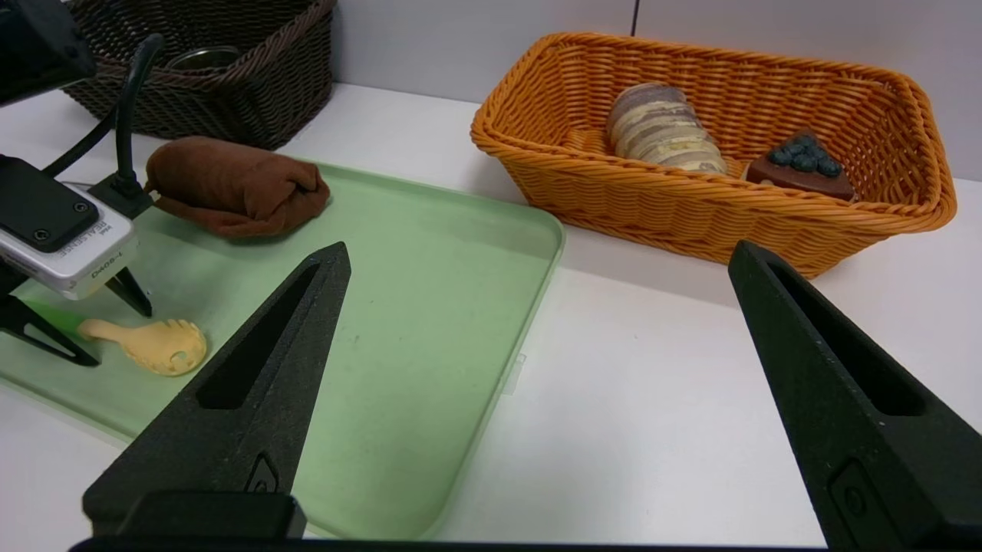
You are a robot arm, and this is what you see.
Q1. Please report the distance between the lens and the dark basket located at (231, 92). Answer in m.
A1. 0.421 m.

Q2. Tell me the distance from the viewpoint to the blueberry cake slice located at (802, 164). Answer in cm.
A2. 34.3 cm.

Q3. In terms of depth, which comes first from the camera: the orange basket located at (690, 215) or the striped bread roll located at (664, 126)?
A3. The orange basket.

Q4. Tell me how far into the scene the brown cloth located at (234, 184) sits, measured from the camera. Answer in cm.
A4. 37.3 cm.

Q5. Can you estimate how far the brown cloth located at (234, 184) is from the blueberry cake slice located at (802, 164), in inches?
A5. 16.2 in.

